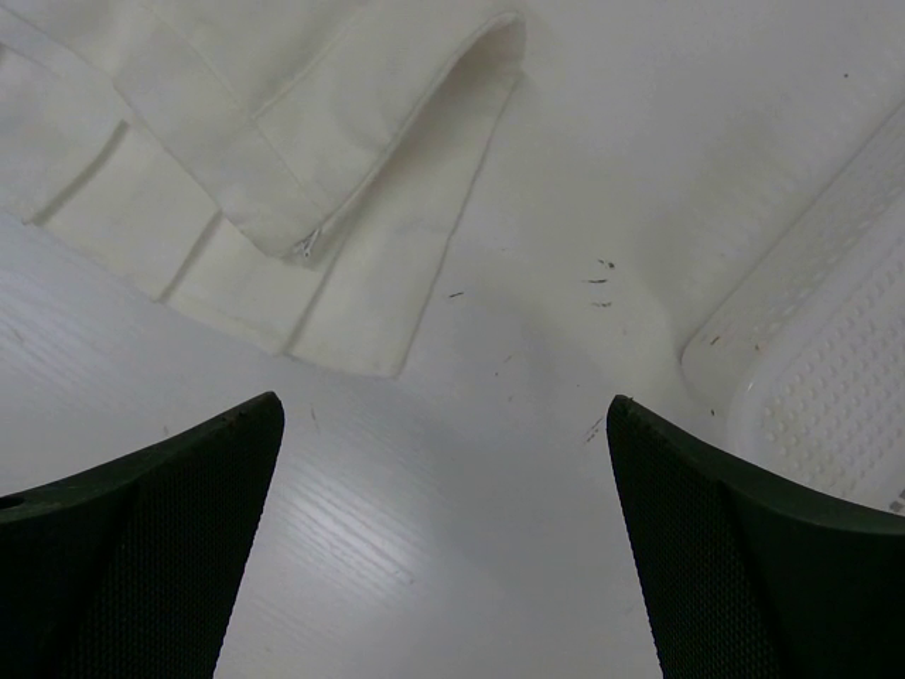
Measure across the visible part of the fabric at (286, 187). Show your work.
Physical size ≈ 20.3 cm
Edges: (13, 187), (470, 187)
Size in pixels = 470 - 13 = 457 px
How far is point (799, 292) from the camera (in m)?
0.250
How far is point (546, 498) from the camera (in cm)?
33.1
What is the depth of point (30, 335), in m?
0.251
